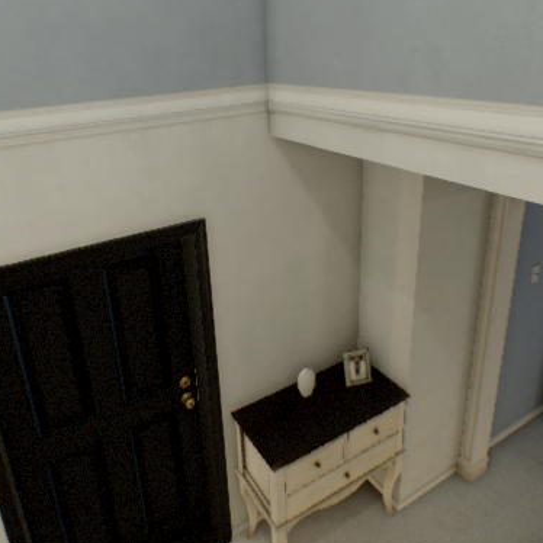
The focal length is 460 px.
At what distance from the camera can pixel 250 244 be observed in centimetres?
241

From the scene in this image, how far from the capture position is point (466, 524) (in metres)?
3.29

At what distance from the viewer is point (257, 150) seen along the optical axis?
7.27 feet

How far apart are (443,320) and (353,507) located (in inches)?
56.8

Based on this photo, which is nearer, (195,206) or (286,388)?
(195,206)

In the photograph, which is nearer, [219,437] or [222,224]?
[222,224]

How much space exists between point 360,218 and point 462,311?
84 cm

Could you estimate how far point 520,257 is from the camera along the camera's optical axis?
3101mm

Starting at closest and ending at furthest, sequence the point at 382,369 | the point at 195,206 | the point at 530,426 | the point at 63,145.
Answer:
the point at 63,145 < the point at 195,206 < the point at 382,369 < the point at 530,426

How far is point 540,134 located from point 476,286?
6.19 ft

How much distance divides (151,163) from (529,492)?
130 inches

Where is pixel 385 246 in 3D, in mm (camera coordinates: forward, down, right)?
(2690, -166, 638)

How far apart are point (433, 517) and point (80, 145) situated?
313 cm

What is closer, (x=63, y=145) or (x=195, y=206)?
(x=63, y=145)

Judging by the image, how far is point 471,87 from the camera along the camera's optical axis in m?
1.29

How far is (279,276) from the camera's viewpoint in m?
2.60

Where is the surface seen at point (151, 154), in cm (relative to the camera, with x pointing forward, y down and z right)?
(193, -52, -52)

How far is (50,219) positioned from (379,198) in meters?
1.71

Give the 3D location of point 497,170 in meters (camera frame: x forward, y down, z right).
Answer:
(1.31, -0.29, 0.63)

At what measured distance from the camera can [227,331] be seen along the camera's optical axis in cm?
255

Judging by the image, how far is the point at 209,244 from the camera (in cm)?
228

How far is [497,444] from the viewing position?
3.83 metres

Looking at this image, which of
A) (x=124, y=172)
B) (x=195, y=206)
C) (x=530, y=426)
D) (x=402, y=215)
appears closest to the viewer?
(x=124, y=172)
